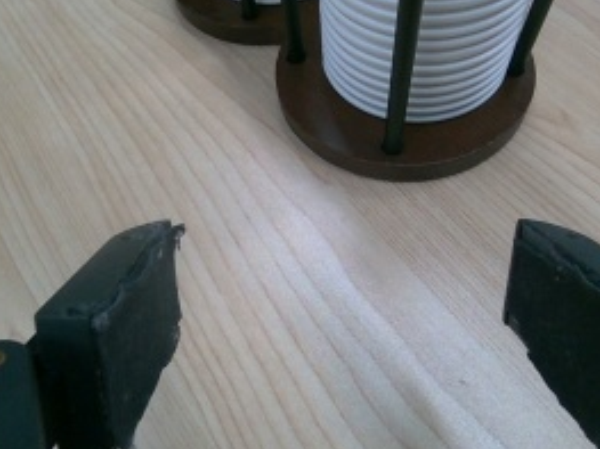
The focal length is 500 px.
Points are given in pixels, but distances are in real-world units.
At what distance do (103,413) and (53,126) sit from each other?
0.196 m

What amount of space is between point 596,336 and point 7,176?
0.227 m

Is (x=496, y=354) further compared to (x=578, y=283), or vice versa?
(x=496, y=354)

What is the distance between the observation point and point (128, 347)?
2.91 inches

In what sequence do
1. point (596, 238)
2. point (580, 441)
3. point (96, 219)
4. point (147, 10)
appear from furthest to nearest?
point (147, 10) > point (96, 219) > point (596, 238) > point (580, 441)

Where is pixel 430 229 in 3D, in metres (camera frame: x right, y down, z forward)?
(0.048, 0.002, 0.183)

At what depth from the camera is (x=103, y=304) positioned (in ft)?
0.223

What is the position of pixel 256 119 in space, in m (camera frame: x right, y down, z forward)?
(-0.019, -0.046, 0.218)

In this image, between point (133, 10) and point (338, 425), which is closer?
point (338, 425)

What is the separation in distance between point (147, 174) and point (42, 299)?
64 mm

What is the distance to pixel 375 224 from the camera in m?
0.186

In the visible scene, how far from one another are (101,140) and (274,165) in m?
0.081

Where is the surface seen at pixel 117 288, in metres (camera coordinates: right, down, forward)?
(-0.027, 0.009, 0.072)

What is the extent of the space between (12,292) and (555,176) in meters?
0.211

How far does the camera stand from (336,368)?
16.2cm

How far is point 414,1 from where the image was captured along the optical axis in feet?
0.413

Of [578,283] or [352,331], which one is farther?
[352,331]

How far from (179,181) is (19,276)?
0.071 metres

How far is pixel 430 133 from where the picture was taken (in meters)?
0.189

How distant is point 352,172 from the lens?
0.197 metres

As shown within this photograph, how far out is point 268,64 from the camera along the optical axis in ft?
0.768

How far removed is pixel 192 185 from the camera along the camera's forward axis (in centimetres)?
20.4

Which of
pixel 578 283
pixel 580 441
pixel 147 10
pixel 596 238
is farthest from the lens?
pixel 147 10
